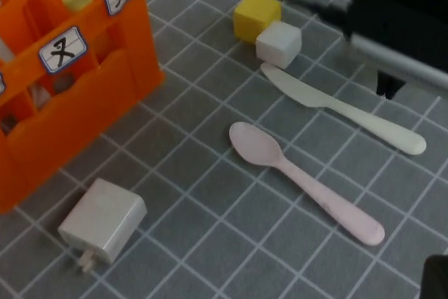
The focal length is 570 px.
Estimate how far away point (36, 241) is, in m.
0.47
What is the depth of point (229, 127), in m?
0.53
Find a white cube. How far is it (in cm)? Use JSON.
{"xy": [278, 43], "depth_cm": 55.8}
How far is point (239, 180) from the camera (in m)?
0.50
